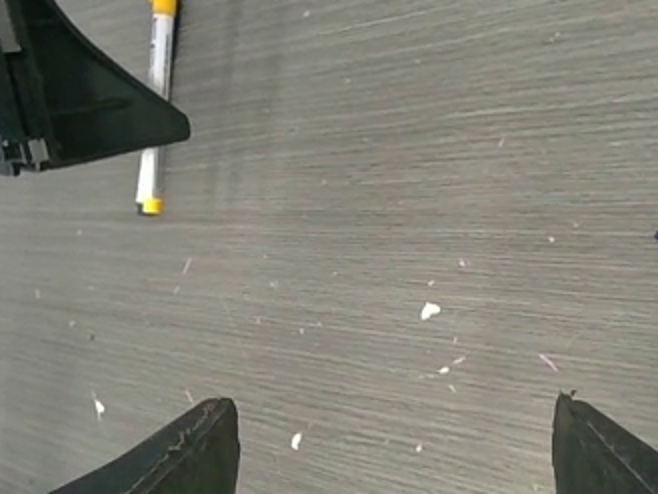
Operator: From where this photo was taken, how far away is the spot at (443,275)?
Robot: 0.355 metres
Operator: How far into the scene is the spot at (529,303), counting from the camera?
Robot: 0.323 metres
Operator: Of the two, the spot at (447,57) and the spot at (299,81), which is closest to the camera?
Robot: The spot at (447,57)
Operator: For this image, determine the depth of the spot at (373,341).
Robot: 0.379 metres
